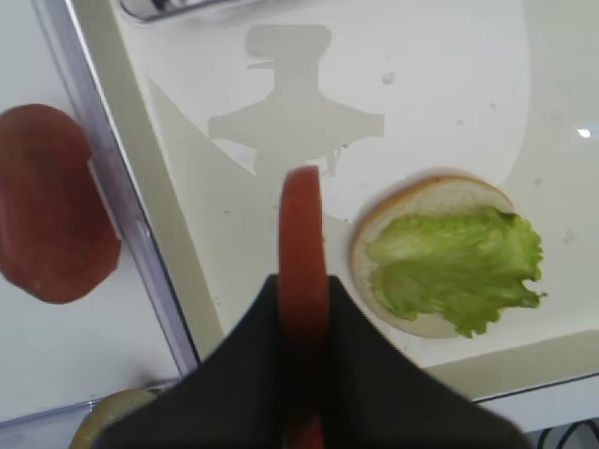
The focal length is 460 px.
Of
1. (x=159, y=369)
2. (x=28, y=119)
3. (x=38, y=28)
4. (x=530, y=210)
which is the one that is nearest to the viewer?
(x=28, y=119)

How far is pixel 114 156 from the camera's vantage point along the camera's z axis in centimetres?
21.7

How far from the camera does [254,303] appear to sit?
0.100m

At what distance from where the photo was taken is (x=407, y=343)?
0.268 meters

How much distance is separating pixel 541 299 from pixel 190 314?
19.6 cm

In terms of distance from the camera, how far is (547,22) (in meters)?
0.212

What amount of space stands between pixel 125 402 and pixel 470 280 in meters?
0.177

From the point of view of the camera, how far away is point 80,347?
10.43 inches

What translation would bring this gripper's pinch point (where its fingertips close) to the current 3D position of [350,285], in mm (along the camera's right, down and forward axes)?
(27, 18, 133)

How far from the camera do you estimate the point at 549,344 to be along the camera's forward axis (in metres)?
0.267

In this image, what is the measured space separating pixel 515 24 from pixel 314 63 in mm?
93

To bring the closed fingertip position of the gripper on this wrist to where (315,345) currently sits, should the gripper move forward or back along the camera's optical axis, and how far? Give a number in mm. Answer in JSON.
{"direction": "back", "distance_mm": 28}

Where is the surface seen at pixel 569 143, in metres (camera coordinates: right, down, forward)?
(0.134, -0.029, 0.230)

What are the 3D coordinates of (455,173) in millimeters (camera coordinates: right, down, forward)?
(79, -15, 234)

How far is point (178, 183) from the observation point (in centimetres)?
23.4

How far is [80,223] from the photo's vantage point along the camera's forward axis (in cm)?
20.2

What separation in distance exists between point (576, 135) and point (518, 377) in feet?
0.441

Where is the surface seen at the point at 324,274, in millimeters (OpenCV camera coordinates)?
(5, 15, 94)

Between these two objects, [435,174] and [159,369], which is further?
[159,369]

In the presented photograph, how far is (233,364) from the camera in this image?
0.076 m

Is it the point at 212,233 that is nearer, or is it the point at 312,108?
the point at 312,108

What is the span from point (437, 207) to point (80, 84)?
181 millimetres

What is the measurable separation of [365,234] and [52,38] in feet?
0.569

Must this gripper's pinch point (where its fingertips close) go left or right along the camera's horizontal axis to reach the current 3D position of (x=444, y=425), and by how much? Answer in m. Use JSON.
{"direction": "right", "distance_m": 0.016}

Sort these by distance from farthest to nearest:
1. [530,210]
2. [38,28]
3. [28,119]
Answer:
[530,210]
[38,28]
[28,119]

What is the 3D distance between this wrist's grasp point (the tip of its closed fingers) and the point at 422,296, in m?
0.119
